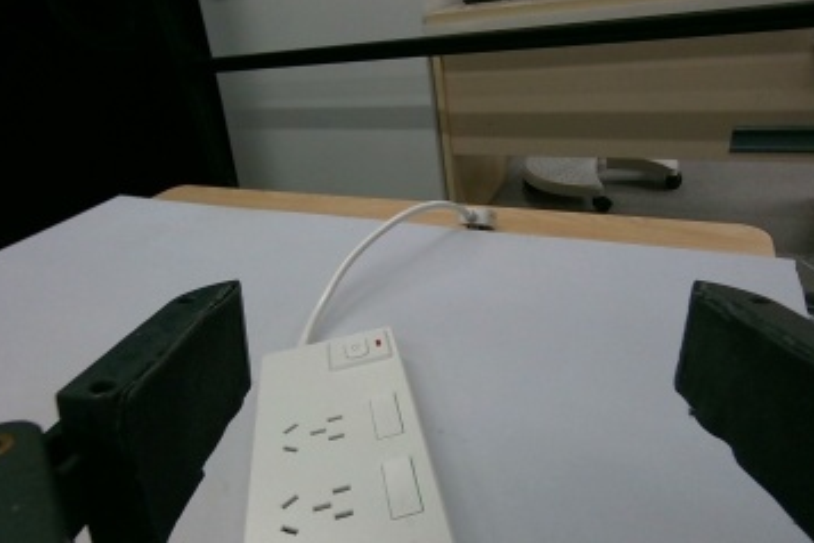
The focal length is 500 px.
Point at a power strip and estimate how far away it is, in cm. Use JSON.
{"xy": [340, 471], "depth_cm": 22.9}
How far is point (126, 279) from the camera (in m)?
0.483
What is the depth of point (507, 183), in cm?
211.9
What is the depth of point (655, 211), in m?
1.764
